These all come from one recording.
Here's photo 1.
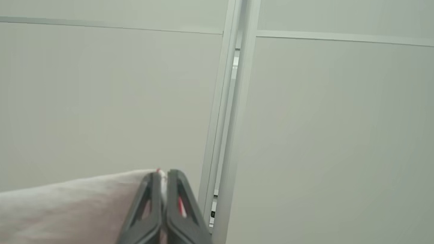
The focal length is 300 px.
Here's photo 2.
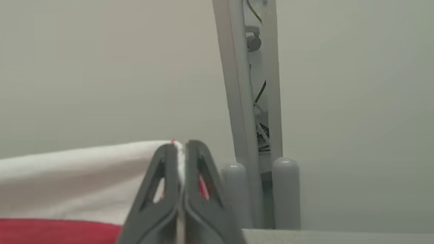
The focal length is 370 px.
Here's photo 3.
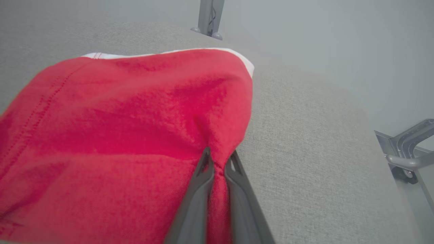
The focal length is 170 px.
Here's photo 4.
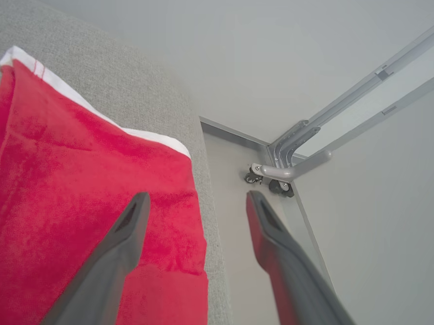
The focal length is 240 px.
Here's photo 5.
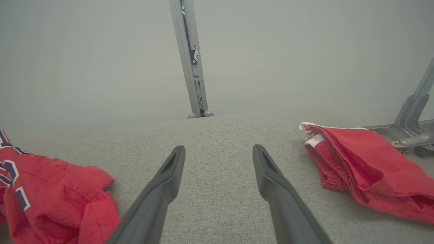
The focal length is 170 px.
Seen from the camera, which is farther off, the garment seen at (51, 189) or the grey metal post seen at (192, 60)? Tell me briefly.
The grey metal post sits farther back.
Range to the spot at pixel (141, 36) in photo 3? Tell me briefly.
About 9.9 inches from the camera.
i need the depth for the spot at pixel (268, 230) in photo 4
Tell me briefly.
Depth: 3.3 inches.
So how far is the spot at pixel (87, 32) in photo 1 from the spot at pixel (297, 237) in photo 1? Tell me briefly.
30.0 inches or so.
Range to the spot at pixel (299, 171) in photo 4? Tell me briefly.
Maybe 35.0 inches.
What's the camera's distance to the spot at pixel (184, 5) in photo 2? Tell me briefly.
Roughly 18.4 inches from the viewpoint.
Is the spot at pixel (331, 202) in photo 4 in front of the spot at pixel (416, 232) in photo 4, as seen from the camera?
No
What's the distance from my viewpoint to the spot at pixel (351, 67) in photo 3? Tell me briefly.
About 22.6 inches.
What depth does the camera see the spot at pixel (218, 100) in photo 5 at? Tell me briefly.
It's 28.8 inches away.
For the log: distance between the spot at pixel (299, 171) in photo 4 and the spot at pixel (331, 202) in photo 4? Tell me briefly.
The distance is about 6.5 inches.
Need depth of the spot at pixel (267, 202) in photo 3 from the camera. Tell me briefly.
It's roughly 6.0 inches from the lens.
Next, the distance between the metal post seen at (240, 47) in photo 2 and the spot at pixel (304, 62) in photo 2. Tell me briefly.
Estimated: 3.3 inches.
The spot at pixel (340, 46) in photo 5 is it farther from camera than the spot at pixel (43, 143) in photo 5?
Yes
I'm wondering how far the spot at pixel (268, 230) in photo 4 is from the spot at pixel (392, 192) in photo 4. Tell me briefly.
I get 27.6 inches.
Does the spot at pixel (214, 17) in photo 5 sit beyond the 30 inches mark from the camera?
No
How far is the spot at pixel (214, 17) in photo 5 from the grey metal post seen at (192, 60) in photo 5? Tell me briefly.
It comes to 6.5 inches.
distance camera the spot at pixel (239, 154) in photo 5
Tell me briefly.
Maybe 11.4 inches.
